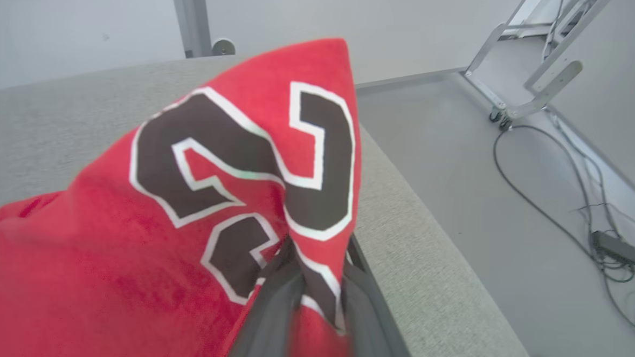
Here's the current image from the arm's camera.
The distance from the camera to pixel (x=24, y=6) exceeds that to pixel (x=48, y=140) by 80 millimeters.
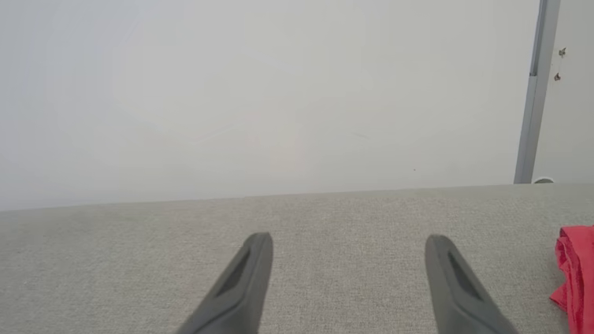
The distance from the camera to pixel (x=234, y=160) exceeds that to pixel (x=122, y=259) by 281 millimeters.
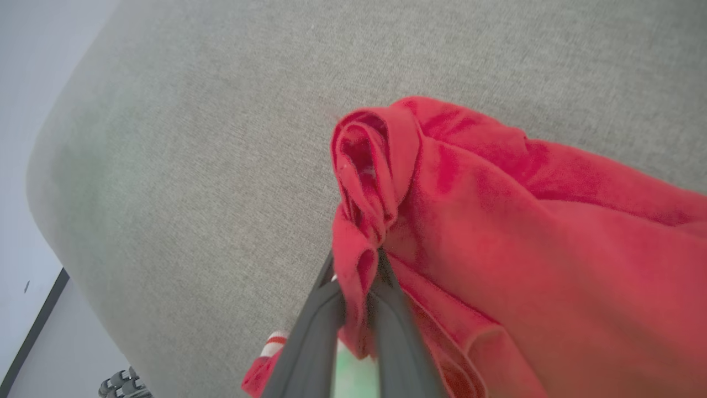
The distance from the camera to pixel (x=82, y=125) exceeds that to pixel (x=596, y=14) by 138 millimeters.
